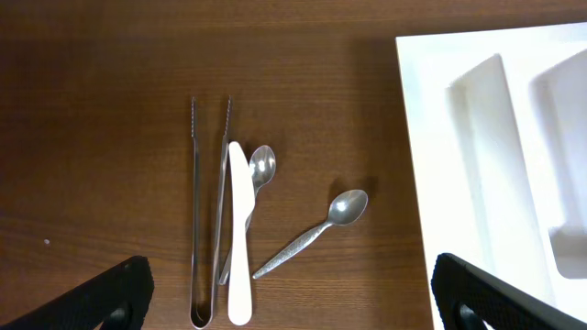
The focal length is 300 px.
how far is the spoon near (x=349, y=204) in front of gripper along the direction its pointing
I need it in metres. 0.164 metres
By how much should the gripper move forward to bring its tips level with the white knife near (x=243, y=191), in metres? 0.188 metres
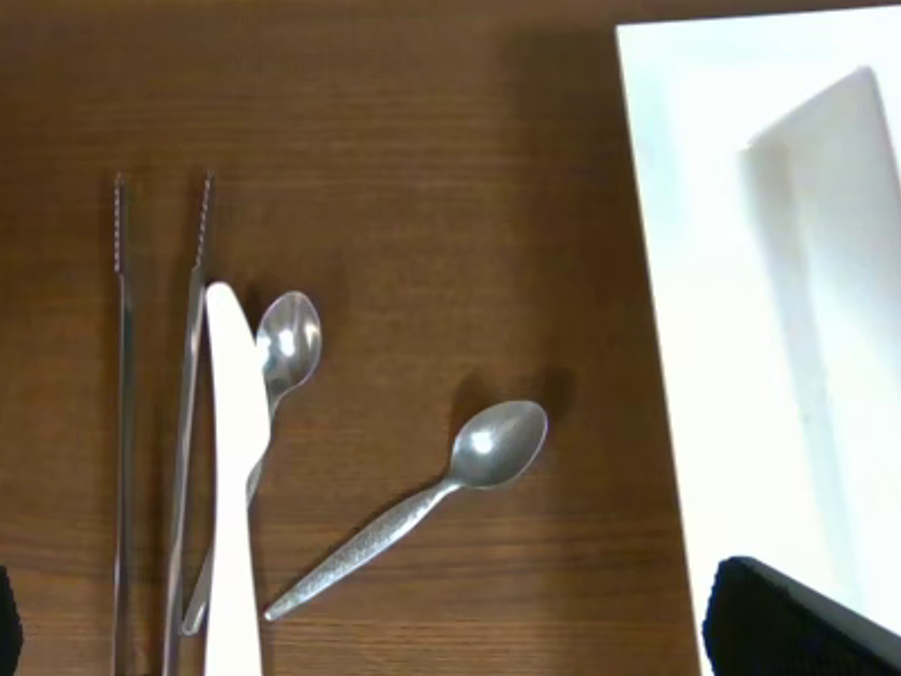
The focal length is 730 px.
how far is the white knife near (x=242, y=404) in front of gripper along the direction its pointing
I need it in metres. 0.188 metres
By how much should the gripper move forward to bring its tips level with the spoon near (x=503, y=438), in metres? 0.164 metres
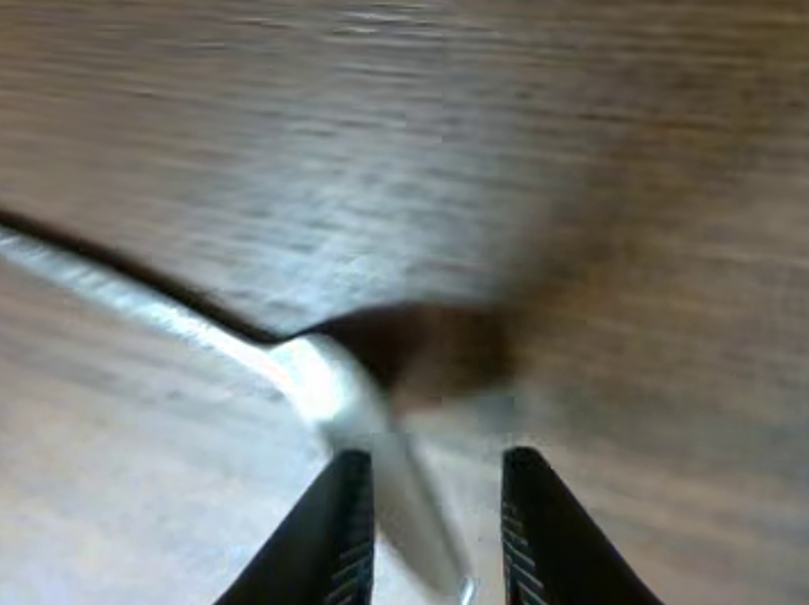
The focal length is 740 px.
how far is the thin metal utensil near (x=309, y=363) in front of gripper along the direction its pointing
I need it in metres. 0.019 metres
